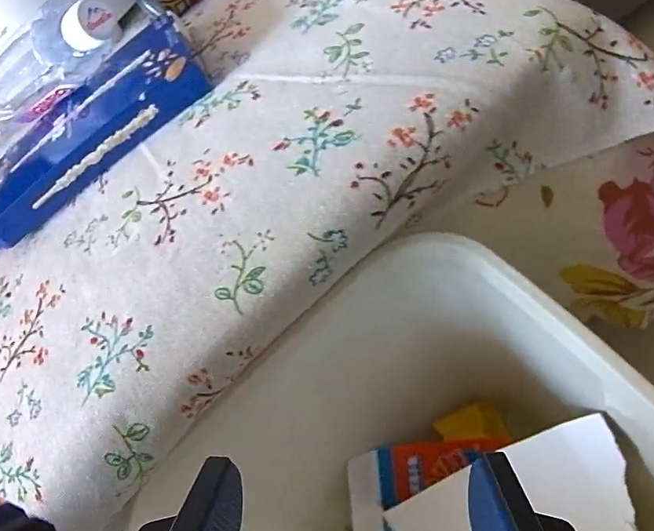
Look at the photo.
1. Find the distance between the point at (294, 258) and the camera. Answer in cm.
The point at (294, 258) sits about 21.6 cm away.
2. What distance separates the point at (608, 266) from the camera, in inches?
That's 11.6 in.
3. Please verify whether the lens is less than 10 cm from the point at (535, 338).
No
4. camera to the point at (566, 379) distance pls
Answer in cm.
Maybe 24.4 cm.
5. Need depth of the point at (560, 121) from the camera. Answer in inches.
Approximately 9.4 in.
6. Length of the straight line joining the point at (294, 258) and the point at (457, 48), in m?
About 0.114 m, straight-line.
